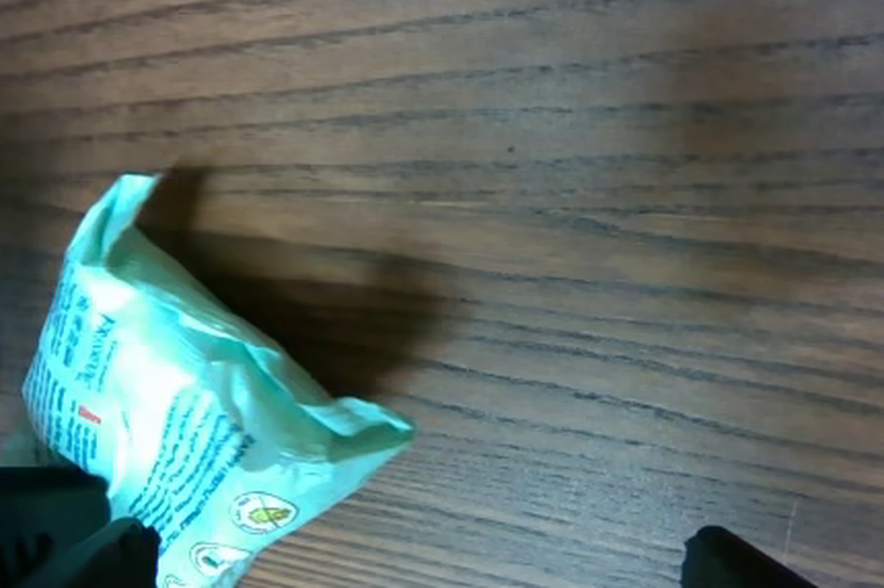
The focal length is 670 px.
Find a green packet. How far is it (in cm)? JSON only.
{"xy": [175, 401], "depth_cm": 12.6}
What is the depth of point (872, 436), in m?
0.12
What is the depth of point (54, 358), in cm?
13.8
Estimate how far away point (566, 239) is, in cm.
12.5
